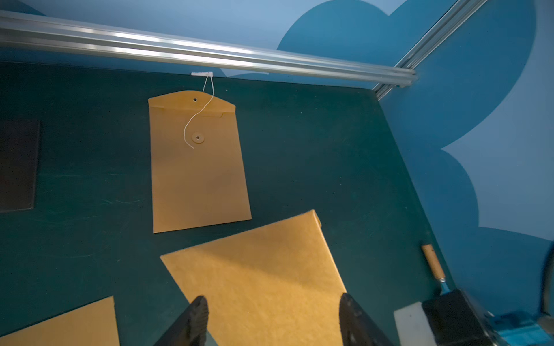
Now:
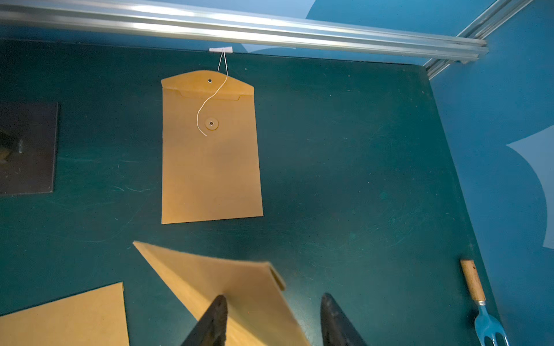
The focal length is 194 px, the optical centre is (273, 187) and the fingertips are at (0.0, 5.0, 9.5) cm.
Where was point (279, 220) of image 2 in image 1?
[266, 222]
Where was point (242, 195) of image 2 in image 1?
[232, 202]
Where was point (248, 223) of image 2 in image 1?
[238, 226]
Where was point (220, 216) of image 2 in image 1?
[211, 222]
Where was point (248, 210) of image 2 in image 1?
[238, 214]
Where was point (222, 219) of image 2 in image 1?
[213, 224]
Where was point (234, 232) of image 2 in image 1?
[224, 236]
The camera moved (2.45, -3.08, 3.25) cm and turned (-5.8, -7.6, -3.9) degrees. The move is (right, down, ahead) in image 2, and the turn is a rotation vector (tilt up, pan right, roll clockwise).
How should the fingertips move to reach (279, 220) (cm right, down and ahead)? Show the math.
In image 1: (266, 222)
Lens distortion: small
Corrected for the turn = (266, 222) rotated by (5.8, 7.6, 3.9) degrees = (290, 202)
Parallax in y = 202 - 220 = -18 px
Pixels from centre = 202 - 187 = 15 px
Depth = (focal length * move down - pixels from centre * move ahead) / parallax = (194 * (-3.08) - 15 * 3.25) / (-18) = (-597.52 - 48.75) / (-18) = -646.27 / (-18) = 35.9 cm
Right of the camera: about 1.1 cm
Down from the camera: about 5.6 cm
From the fingertips = (right, down, depth) - fingertips = (1.1, 5.6, 35.9) - (0.0, 5.0, 9.5) = (1.1, 0.6, 26.4) cm
If I closed now, would that point be between the fingertips? no
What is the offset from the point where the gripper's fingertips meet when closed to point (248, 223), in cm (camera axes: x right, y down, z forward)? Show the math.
In image 1: (238, 226)
Lens distortion: small
Corrected for the turn = (238, 226) rotated by (5.8, 7.6, 3.9) degrees = (263, 204)
Parallax in y = 204 - 223 = -19 px
Pixels from centre = 204 - 187 = 17 px
Depth = (focal length * move down - pixels from centre * move ahead) / parallax = (194 * (-3.08) - 17 * 3.25) / (-19) = (-597.52 - 55.25) / (-19) = -652.77 / (-19) = 34.4 cm
Right of the camera: about -4.4 cm
Down from the camera: about 5.8 cm
From the fingertips = (right, down, depth) - fingertips = (-4.4, 5.8, 34.4) - (0.0, 5.0, 9.5) = (-4.4, 0.8, 24.9) cm
If I closed now, would that point be between the fingertips? no
